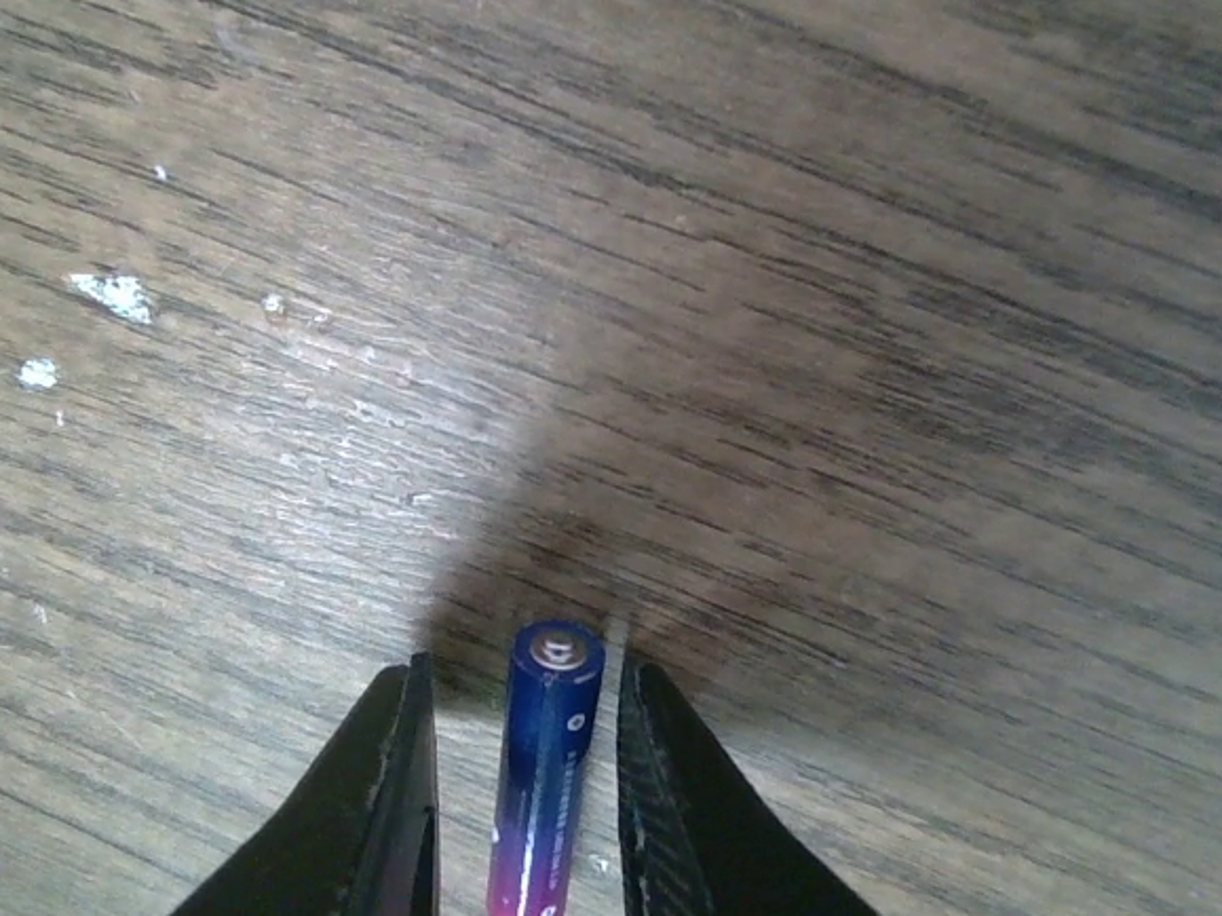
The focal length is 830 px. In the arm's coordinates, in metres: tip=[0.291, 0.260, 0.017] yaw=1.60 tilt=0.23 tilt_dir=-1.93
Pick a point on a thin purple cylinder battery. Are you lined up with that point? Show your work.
Thin purple cylinder battery: pixel (558, 661)
Where the gripper would land: (560, 715)
Error right in the image ≈ 0.001 m
Error up in the image ≈ 0.010 m
Image right, in the arm's axes = (cos(yaw), sin(yaw)) = (cos(1.60), sin(1.60)) = (-0.029, 1.000)
Image up, in the arm's axes = (-sin(yaw), cos(yaw)) = (-1.000, -0.029)
Move = error right × image right + error up × image up = 0.001 × (-0.029, 1.000) + 0.010 × (-1.000, -0.029) = (-0.010, 0.001) m
Target = tip + move = (0.291, 0.260) + (-0.010, 0.001) = (0.281, 0.261) m
Distance to move = √((-0.010)² + 0.001²) = 0.010 m
Lined up (within 0.02 m)? 0.010 < 0.02, so yes
